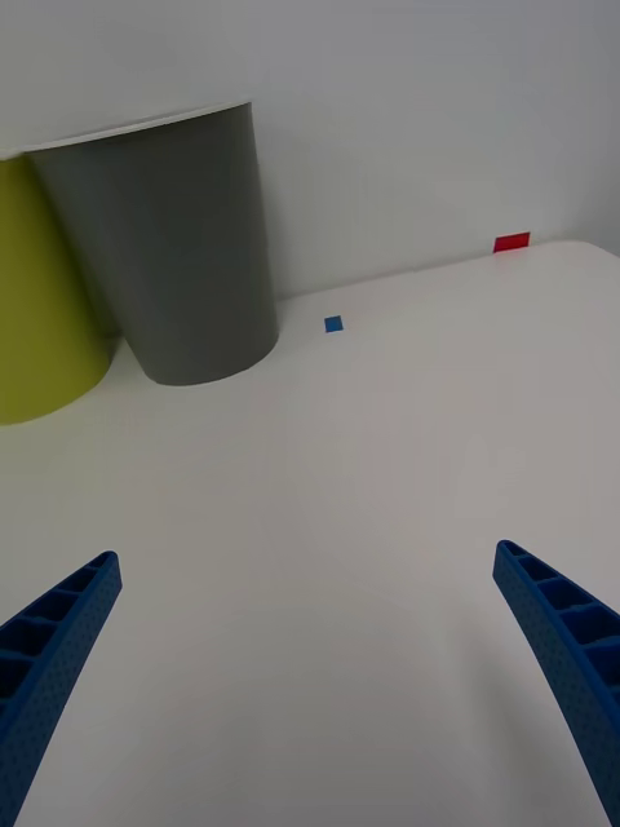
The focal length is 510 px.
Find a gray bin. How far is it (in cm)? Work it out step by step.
Location: (180, 242)
Edges: (140, 128), (194, 383)
Span in the image = sqrt((194 - 140)^2 + (383 - 128)^2) = 261 px
Real span: about 22.6 cm
Depth = focal length * real span / span in the image = 510 * 22.6 / 261 = 44.2 cm
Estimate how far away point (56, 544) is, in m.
0.357
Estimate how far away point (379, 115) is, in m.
0.551
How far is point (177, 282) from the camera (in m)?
0.443
